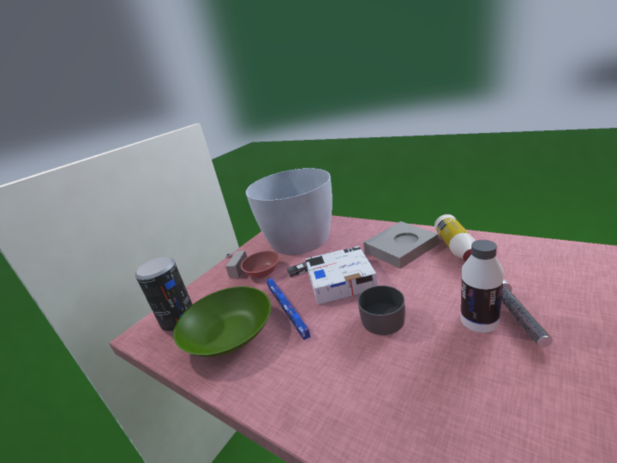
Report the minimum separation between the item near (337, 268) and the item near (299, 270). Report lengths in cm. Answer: around 0.7 centimetres
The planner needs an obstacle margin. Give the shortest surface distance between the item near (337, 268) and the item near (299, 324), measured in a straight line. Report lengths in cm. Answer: around 4.4 centimetres
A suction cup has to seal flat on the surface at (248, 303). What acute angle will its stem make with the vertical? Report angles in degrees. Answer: around 41°
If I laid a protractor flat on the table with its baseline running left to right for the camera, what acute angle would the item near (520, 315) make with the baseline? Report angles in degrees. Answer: around 89°
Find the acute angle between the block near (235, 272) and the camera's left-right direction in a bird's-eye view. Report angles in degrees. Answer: around 79°
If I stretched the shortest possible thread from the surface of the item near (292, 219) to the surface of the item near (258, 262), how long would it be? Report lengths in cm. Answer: around 2.5 centimetres
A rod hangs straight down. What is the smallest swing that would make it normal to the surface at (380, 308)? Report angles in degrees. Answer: around 1°
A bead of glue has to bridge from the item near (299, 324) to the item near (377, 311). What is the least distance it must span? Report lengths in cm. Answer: around 8.3 centimetres
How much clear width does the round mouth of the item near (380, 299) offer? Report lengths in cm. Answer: around 6.8 centimetres
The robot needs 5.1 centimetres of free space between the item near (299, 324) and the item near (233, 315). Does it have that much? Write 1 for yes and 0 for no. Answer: 0
